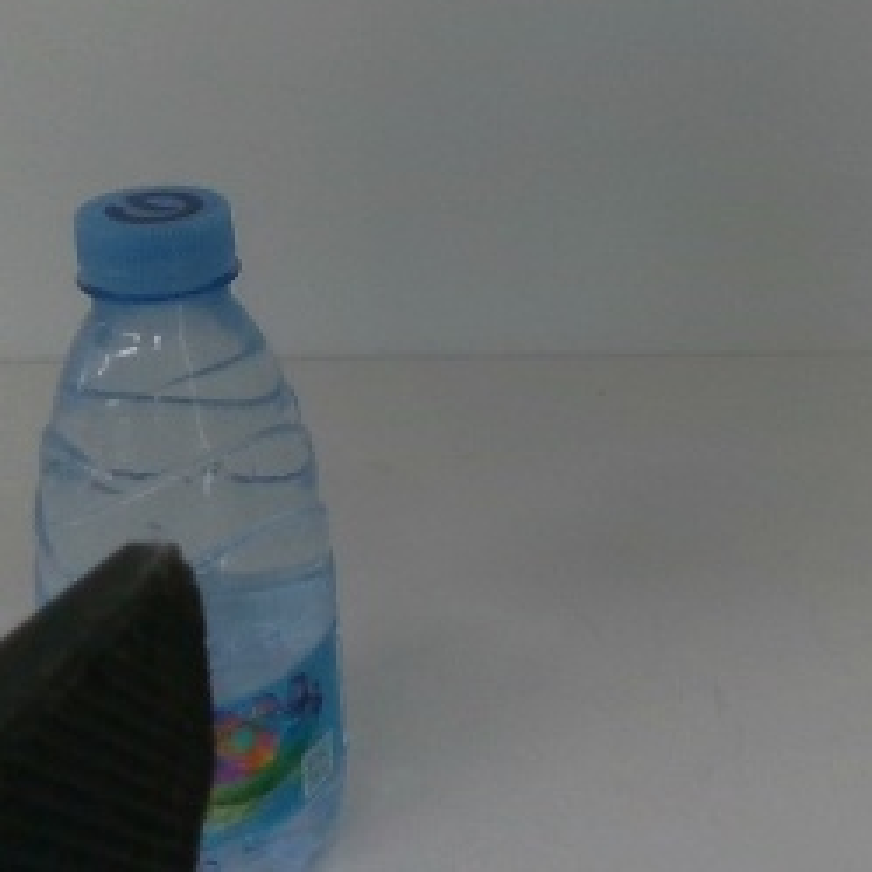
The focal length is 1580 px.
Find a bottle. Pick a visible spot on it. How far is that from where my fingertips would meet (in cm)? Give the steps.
Where the fingertips would meet: at (685, 676), depth ≈ 11.9 cm
Bottle: at (176, 446), depth ≈ 32.2 cm
Ahead = object depth - fingertip depth = 32.2 - 11.9 = 20.3 cm
Right of the fingertips ≈ -9.1 cm
Down from the fingertips ≈ 0.8 cm
Distance = √(ahead² + right² + down²) = √(20.3² + (-9.1)² + 0.8²) = 22.3 cm
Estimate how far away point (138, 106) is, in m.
0.604
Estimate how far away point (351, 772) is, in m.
0.406
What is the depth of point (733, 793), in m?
0.399
